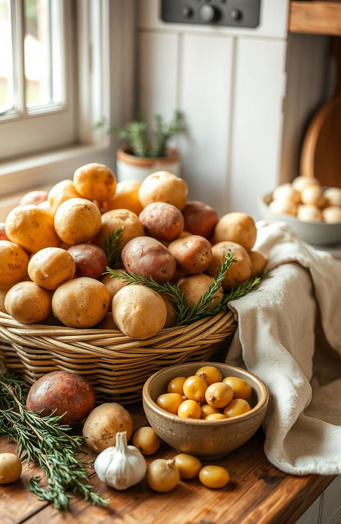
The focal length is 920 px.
Based on this photo, what's the distance between the rosemary sprig at pixel x=113, y=247 and the ceramic bowl at pixel x=201, y=429, in cm? A rough figure will do. Tell me briefly.

Approximately 30 cm.

In this picture, how far from the camera is the yellow potato at pixel x=81, y=302, in cm? A rough figure will do. Tell me briefly.

It's 115 cm away.

Which object lies further away from the lens, the potted plant or the ceramic bowl at pixel x=201, y=429? Tell me briefly.

That would be the potted plant.

The ceramic bowl at pixel x=201, y=429 less wide than 6 cm? Return a boolean.

False

Before I do anything, I need to know how wide the red-skinned potato at pixel x=62, y=396 is. Answer in cm. A rough figure will do. Tell me briefly.

Roughly 8 cm.

